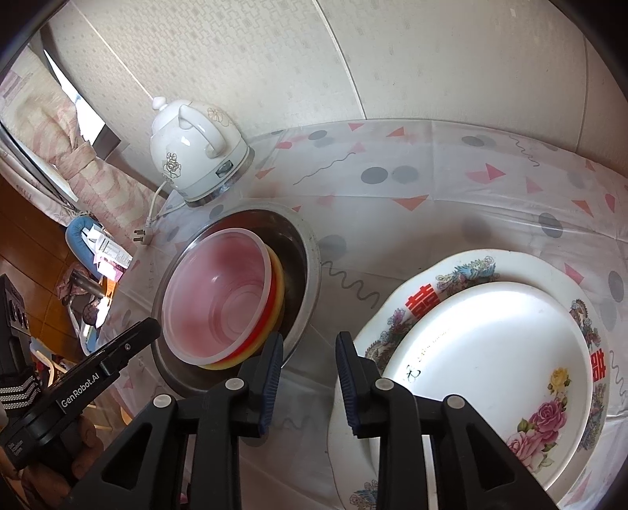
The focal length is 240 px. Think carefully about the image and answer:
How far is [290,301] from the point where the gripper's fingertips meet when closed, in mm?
42

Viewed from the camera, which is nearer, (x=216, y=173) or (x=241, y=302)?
(x=241, y=302)

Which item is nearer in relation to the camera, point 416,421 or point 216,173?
point 416,421

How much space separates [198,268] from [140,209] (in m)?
0.473

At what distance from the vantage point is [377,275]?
189mm

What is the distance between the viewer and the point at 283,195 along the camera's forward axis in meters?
0.286

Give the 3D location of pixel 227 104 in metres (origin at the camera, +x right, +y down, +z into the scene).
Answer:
(-0.151, -0.313, 0.346)

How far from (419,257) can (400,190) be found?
0.083m

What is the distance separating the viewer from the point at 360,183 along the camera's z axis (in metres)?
0.247

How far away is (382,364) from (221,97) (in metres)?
0.473

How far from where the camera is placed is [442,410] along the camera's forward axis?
6.3 centimetres

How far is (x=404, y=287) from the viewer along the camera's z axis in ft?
0.455

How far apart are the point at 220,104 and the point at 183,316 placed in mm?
390

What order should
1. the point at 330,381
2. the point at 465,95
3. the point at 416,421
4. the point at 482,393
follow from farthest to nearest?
the point at 465,95, the point at 330,381, the point at 482,393, the point at 416,421

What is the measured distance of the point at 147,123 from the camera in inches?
15.86

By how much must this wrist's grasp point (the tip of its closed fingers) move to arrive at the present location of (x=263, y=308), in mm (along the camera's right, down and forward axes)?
(-29, -15, 18)

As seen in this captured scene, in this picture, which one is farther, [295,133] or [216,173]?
[295,133]

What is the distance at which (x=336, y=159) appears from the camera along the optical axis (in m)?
0.285

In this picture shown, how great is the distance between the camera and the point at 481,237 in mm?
166

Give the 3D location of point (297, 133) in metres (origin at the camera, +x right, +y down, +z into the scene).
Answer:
(-0.020, -0.237, 0.358)

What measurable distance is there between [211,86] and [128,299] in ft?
1.340

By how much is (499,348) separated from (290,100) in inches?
16.67

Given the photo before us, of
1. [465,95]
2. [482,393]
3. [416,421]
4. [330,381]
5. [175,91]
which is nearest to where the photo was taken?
[416,421]

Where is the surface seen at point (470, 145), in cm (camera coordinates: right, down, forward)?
(19.7, -15.8, 21.6)

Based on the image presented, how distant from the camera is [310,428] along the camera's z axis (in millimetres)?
150

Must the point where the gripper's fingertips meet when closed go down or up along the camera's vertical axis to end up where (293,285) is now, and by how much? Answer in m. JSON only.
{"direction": "up", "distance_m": 0.028}

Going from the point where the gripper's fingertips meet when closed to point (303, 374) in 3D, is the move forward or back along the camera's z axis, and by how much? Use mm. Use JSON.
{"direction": "forward", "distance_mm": 44}
